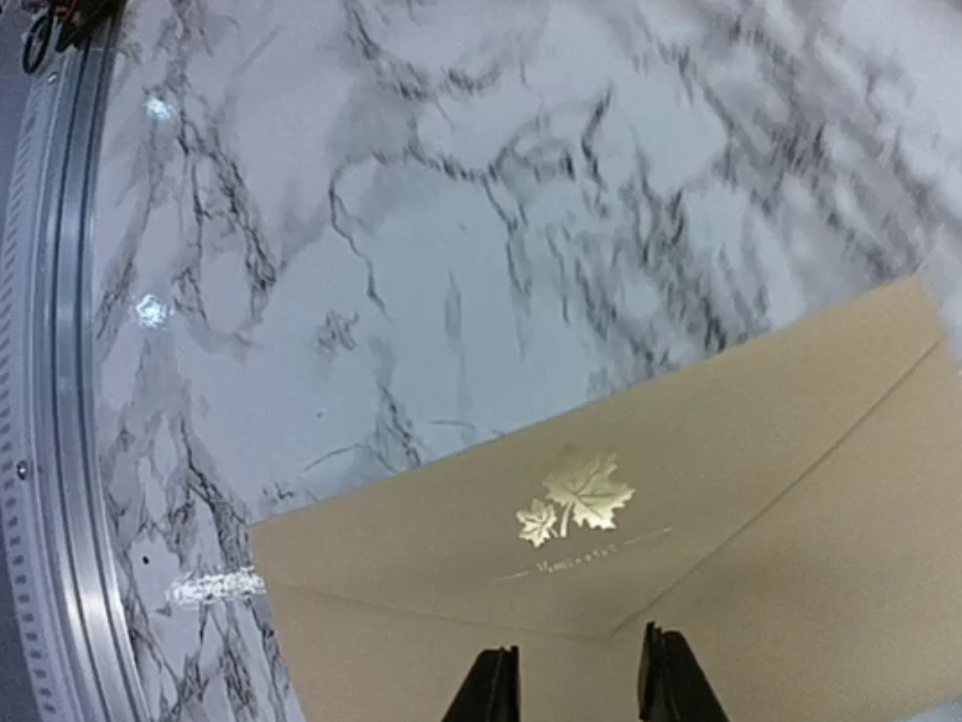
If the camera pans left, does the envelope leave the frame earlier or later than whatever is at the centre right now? Earlier.
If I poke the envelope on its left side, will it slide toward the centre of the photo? No.
